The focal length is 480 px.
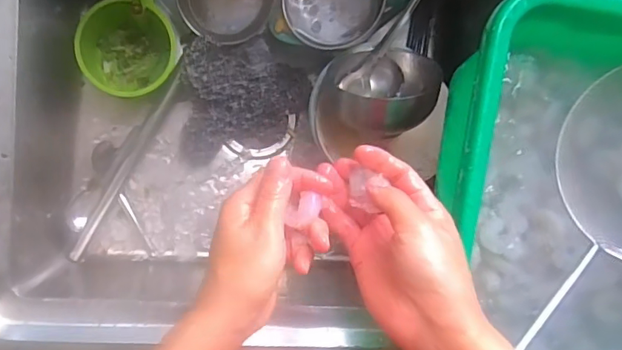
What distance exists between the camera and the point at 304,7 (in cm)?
60.0

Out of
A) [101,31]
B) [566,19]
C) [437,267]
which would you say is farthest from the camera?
[101,31]

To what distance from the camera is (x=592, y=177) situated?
1.562 feet

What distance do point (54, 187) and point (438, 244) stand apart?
17.58 inches

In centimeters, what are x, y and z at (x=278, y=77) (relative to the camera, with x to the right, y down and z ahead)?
(-4.6, -12.8, 64.0)

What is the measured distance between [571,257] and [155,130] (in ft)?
1.568

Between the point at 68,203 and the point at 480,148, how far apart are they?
48.6 centimetres

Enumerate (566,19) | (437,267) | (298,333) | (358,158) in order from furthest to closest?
(298,333) > (566,19) > (358,158) > (437,267)

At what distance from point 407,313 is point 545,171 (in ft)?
0.737

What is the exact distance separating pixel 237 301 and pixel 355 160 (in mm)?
136

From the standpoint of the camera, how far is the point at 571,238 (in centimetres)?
45.4

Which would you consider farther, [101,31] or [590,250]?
[101,31]

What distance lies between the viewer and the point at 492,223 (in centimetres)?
45.1

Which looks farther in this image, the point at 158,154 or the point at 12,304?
the point at 158,154

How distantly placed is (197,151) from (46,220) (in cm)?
20.3

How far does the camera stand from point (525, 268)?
0.454 m

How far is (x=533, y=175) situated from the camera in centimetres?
45.6

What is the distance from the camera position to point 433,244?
314 mm

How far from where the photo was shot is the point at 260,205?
0.324 meters

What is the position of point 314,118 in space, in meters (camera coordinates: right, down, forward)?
(0.001, -0.070, 0.616)

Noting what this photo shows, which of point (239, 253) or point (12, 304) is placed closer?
point (239, 253)

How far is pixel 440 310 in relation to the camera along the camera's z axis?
11.95 inches

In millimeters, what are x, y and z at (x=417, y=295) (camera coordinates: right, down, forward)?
(64, 75, 310)
